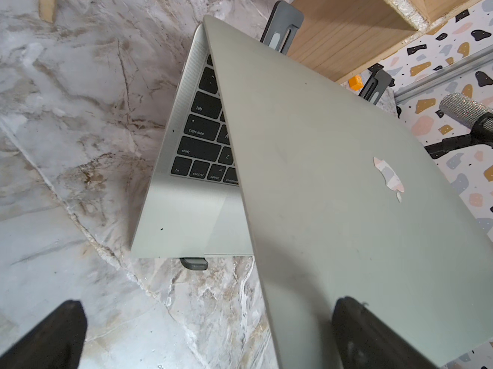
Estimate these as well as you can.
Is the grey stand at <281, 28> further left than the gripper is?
No
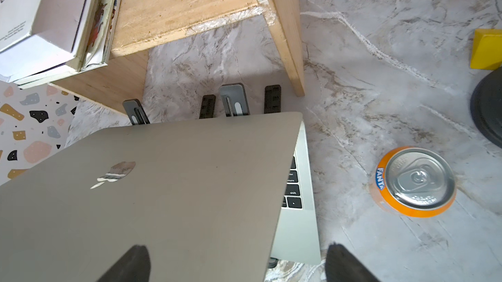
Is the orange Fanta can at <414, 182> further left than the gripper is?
No
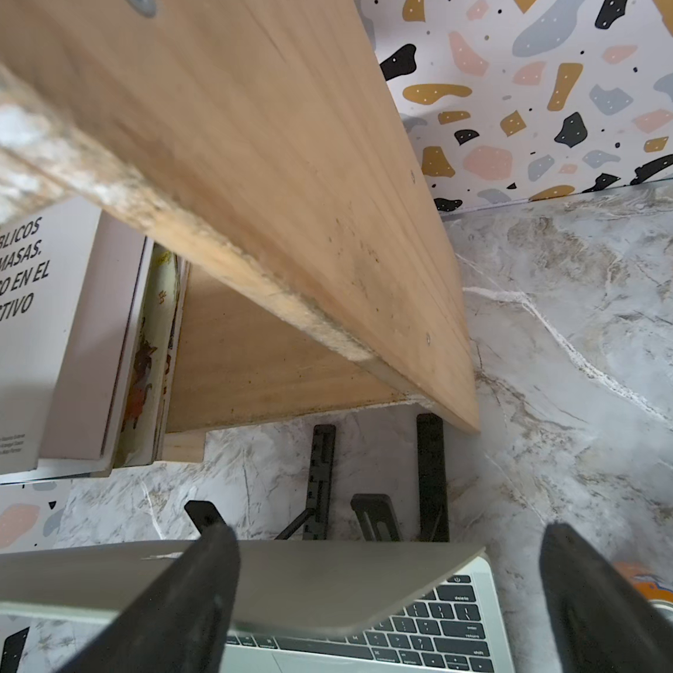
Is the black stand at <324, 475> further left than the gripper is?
Yes
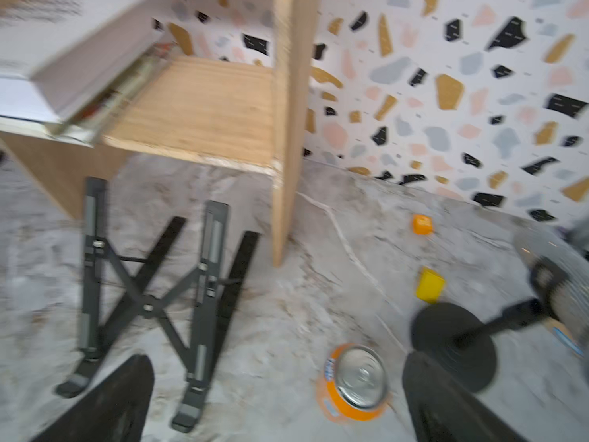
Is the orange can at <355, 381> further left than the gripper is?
No
